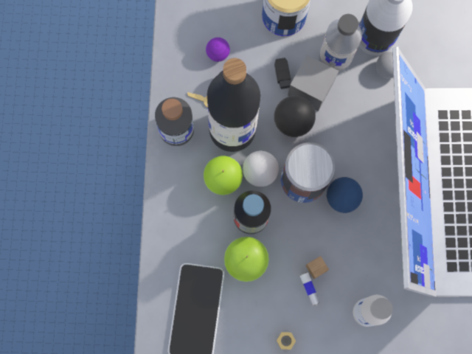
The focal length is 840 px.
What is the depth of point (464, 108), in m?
1.374
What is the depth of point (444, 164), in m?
1.354
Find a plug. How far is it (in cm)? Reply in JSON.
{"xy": [282, 73], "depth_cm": 137.6}
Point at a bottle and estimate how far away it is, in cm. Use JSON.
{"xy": [233, 107], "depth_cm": 115.9}
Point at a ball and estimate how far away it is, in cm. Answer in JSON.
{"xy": [260, 168], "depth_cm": 130.4}
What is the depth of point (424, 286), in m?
1.223
